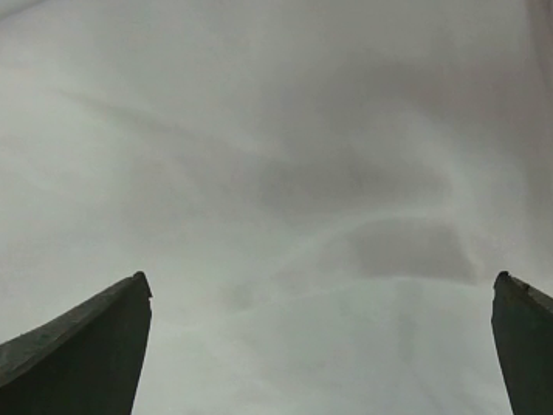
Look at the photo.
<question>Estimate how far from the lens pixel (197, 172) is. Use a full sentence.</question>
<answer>From where the picture was taken, pixel (197, 172) is about 21.1 cm away.</answer>
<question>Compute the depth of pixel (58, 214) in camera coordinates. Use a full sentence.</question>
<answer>The scene depth at pixel (58, 214) is 23.2 cm.</answer>
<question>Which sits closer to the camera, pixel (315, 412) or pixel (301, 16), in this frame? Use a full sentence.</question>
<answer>In the comparison between pixel (315, 412) and pixel (301, 16), the closer to the camera is pixel (301, 16).</answer>
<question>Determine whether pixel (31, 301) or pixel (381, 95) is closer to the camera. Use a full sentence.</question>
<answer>Of pixel (31, 301) and pixel (381, 95), the shallower in depth is pixel (381, 95).</answer>
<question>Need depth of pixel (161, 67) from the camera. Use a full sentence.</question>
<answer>The z-distance from the camera to pixel (161, 67) is 20.2 cm.</answer>
